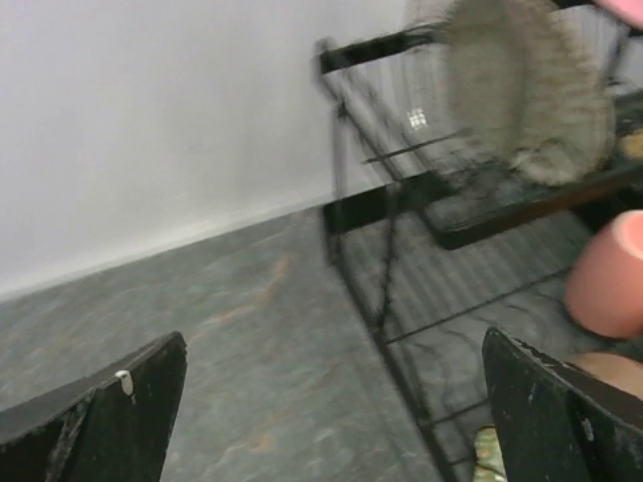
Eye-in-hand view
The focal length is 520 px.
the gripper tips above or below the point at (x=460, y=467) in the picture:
Above.
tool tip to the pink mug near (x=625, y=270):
37.5 centimetres.
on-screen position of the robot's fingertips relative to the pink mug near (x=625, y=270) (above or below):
Below.
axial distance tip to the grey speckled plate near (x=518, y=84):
19.4 centimetres.
